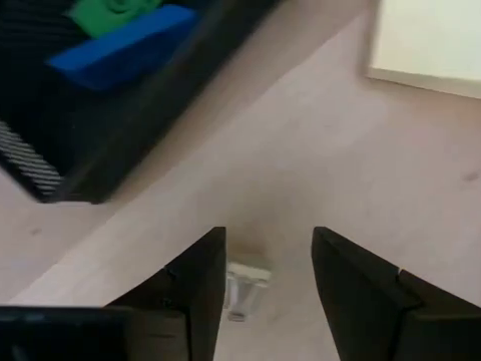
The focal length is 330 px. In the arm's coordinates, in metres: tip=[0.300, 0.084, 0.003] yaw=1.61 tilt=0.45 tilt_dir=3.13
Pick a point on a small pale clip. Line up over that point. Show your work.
Small pale clip: pixel (243, 287)
Where the gripper would land: (257, 238)
Error right in the picture ≈ -0.005 m
Error up in the picture ≈ -0.019 m
Picture right, in the arm's axes = (cos(yaw), sin(yaw)) = (cos(1.61), sin(1.61)) = (-0.039, 0.999)
Picture up, in the arm's axes = (-sin(yaw), cos(yaw)) = (-0.999, -0.039)
Move = error right × picture right + error up × picture up = -0.005 × (-0.039, 0.999) + (-0.019) × (-0.999, -0.039) = (0.019, -0.004) m
Goal = tip + move = (0.300, 0.084) + (0.019, -0.004) = (0.319, 0.080) m
Distance to move = √(0.019² + (-0.004)²) = 0.019 m
Lined up to begin with (within 0.02 m)? 0.019 < 0.02, so yes
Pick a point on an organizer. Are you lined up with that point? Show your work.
Organizer: pixel (78, 131)
Where the gripper would land: (257, 238)
Error right in the picture ≈ -0.066 m
Error up in the picture ≈ 0.039 m
Picture right, in the arm's axes = (cos(yaw), sin(yaw)) = (cos(1.61), sin(1.61)) = (-0.039, 0.999)
Picture up, in the arm's axes = (-sin(yaw), cos(yaw)) = (-0.999, -0.039)
Move = error right × picture right + error up × picture up = -0.066 × (-0.039, 0.999) + 0.039 × (-0.999, -0.039) = (-0.036, -0.067) m
Goal = tip + move = (0.300, 0.084) + (-0.036, -0.067) = (0.264, 0.017) m
Distance to move = √((-0.036)² + (-0.067)²) = 0.076 m
Lined up (within 0.02 m)? 0.076 ≥ 0.02, so no
